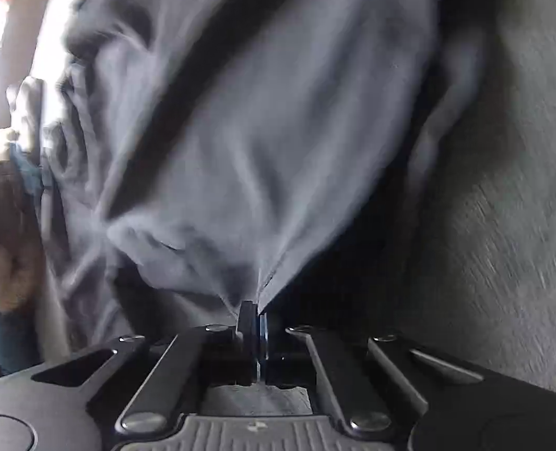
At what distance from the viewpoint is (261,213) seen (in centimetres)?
18.3

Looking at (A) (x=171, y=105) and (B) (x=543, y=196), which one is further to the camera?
(A) (x=171, y=105)

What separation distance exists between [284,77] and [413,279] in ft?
0.337

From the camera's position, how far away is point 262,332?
10.5 cm

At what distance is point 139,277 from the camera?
11.23 inches

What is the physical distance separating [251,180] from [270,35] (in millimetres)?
72

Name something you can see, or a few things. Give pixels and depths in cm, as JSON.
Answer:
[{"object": "thin dark grey T-shirt", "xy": [261, 95], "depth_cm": 18.0}]

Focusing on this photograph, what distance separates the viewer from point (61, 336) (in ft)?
1.894

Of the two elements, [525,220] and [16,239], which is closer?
[525,220]

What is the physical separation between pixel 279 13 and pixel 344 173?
9.1cm

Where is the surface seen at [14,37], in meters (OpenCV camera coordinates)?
(-1.055, -0.760, 1.184)

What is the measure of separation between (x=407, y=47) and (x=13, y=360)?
989mm

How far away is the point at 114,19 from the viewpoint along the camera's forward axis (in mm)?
278

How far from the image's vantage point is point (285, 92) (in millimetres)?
167

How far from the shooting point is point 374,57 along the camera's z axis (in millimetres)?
133

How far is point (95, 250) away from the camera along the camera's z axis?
1.133 ft

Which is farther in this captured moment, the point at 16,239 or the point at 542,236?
the point at 16,239

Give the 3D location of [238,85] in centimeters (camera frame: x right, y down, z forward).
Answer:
(-2.0, -7.3, 19.3)
